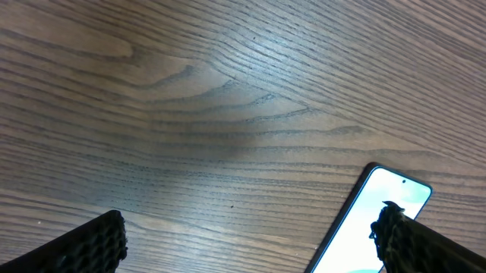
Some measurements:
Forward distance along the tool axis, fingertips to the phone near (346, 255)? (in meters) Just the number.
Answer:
0.095
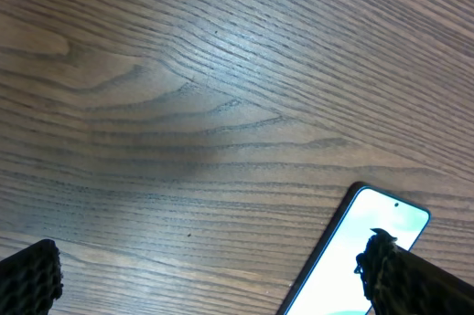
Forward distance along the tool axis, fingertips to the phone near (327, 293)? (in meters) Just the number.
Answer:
0.095
